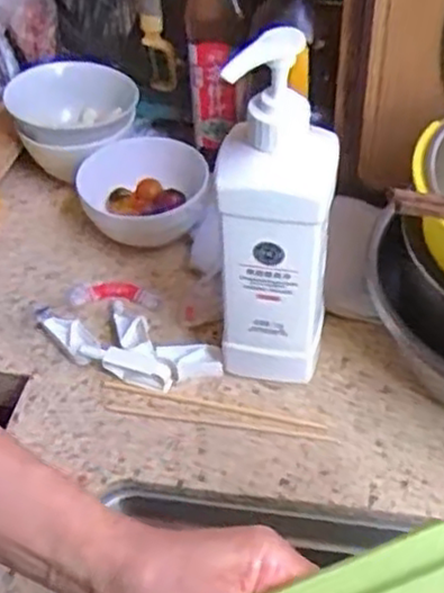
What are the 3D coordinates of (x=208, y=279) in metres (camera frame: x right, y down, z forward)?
(-0.013, -0.015, 0.740)

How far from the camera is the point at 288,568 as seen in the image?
14.43 inches

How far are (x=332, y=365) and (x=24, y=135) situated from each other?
1.306 ft

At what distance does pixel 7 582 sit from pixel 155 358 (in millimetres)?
214

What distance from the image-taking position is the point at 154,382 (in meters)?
0.650

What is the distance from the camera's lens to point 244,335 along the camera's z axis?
618mm

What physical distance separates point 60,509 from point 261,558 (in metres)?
0.101

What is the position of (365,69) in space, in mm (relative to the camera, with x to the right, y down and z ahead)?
(132, -206, 707)

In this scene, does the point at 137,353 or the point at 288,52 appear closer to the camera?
the point at 288,52

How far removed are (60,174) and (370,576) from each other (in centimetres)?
60.6

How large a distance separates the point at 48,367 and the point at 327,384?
0.806ft

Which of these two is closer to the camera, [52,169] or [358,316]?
[358,316]

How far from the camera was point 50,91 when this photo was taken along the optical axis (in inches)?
33.88

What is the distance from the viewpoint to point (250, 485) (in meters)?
0.587

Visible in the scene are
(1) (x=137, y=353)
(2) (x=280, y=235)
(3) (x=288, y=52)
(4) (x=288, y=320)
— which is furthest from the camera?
(1) (x=137, y=353)

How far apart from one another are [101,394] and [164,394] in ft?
0.180

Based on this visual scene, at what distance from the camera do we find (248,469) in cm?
59.5

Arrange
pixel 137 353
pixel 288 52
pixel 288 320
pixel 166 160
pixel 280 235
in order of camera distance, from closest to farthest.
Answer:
pixel 288 52
pixel 280 235
pixel 288 320
pixel 137 353
pixel 166 160

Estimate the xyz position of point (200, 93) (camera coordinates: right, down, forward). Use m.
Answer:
(-0.021, -0.206, 0.804)

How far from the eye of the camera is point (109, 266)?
773mm

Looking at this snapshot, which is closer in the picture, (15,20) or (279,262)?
(279,262)

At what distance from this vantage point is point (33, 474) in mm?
378

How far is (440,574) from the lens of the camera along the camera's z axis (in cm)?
34.2
